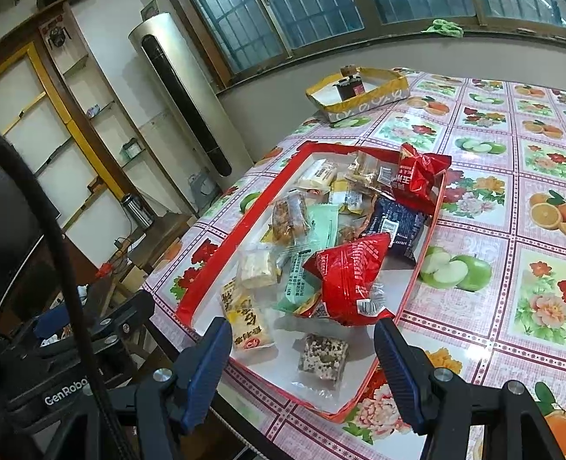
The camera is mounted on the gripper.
- the spot at pixel x=170, y=405 vs the table seen at x=523, y=227 farther: The table seen at x=523, y=227
- the spot at pixel x=215, y=67 vs the spot at pixel x=202, y=415 farther: The spot at pixel x=215, y=67
- the spot at pixel x=253, y=150 vs the spot at pixel x=332, y=190 farther: The spot at pixel x=253, y=150
- the spot at pixel x=385, y=233 vs the spot at pixel x=348, y=24 farther: The spot at pixel x=348, y=24
